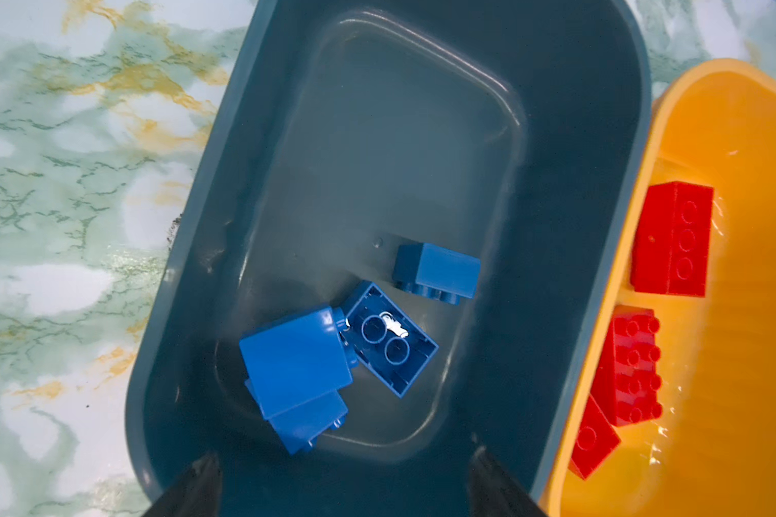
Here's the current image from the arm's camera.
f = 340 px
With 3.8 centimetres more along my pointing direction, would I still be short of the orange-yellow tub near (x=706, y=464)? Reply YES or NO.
YES.
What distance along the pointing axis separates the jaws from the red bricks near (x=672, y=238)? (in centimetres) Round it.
It's 13 centimetres.
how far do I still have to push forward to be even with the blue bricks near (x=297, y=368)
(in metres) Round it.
About 0.05 metres, forward only.
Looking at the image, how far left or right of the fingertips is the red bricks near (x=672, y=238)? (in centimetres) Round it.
Best guess: 20 centimetres right.
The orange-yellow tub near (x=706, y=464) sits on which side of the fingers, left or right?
Right!
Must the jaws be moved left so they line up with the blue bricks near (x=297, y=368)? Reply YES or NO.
YES.
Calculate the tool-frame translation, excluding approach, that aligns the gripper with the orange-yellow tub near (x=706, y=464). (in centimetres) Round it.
You'd move 23 centimetres right and 11 centimetres down.
